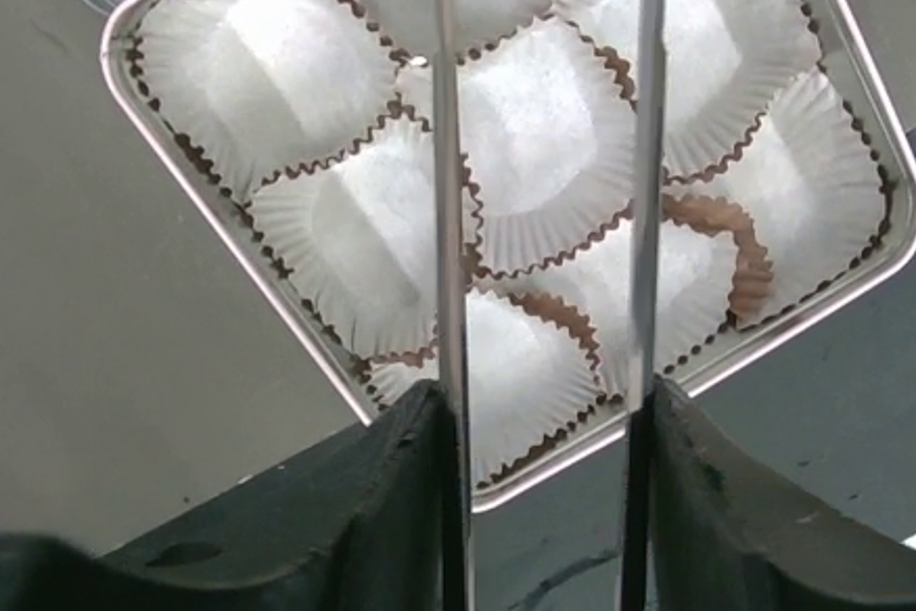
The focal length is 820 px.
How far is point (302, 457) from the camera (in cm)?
31.4
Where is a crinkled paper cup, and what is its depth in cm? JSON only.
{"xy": [544, 114], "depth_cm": 25.0}
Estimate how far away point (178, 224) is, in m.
0.29
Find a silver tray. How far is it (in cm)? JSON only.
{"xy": [848, 61], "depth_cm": 24.1}
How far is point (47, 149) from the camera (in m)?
0.28
